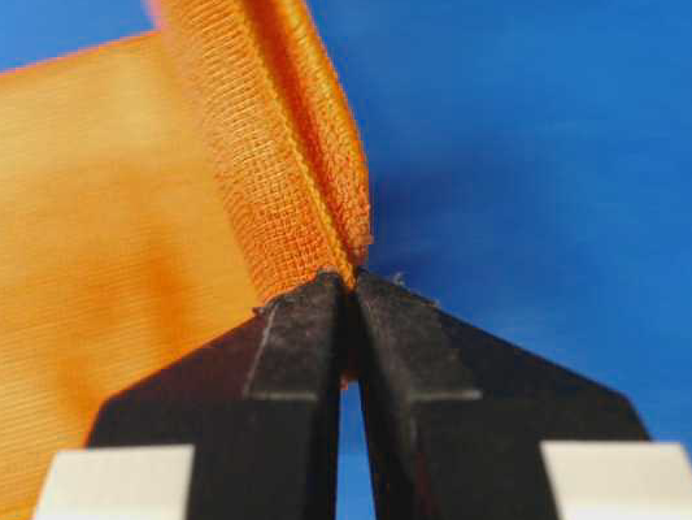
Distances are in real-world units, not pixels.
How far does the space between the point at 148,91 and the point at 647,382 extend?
0.180m

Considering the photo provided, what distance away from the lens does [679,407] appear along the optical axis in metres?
0.265

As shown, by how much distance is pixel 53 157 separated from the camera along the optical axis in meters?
0.252

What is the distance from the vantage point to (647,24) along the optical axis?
0.991ft

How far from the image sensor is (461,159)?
0.279 meters

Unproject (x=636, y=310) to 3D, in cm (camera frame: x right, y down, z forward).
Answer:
(9.3, 1.6, 27.2)

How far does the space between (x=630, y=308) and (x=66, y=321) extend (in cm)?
17.3

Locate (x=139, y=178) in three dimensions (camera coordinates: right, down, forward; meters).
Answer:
(-0.062, -0.025, 0.253)

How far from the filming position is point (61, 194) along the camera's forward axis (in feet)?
0.817

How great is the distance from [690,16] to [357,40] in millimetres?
121

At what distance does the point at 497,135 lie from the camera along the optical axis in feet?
0.927

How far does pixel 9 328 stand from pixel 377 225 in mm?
114

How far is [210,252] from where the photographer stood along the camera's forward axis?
24.8cm

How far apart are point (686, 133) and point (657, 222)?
35 mm

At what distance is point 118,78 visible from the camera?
26.3 centimetres

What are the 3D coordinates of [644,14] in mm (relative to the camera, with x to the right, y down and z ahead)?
(106, -87, 303)

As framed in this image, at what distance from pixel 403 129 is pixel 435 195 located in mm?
25

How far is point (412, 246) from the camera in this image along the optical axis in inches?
10.59
